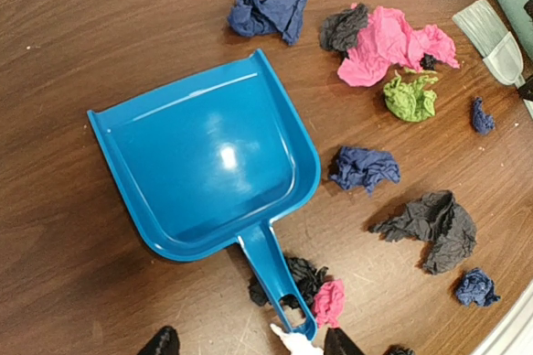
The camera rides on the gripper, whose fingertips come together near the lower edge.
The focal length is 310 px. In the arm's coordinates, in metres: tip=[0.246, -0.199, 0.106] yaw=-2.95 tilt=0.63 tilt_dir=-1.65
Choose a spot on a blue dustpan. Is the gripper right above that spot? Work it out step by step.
Blue dustpan: pixel (210, 155)
Spot straight below the gripper: (222, 293)
Gap right in the picture ≈ -0.009 m
Gap up in the picture ≈ 0.087 m
Picture right, in the arm's axes = (cos(yaw), sin(yaw)) = (cos(-2.95), sin(-2.95)) = (-0.982, -0.190)
Picture up, in the arm's axes = (-sin(yaw), cos(yaw)) = (0.190, -0.982)
Move = gap right × picture right + gap up × picture up = -0.009 × (-0.982, -0.190) + 0.087 × (0.190, -0.982) = (0.025, -0.084) m
New position = tip + move = (0.246, -0.199) + (0.025, -0.084) = (0.271, -0.283) m
Length of the move = √(0.025² + (-0.084)²) = 0.088 m
Lined up (within 0.02 m)? 0.088 ≥ 0.02, so no
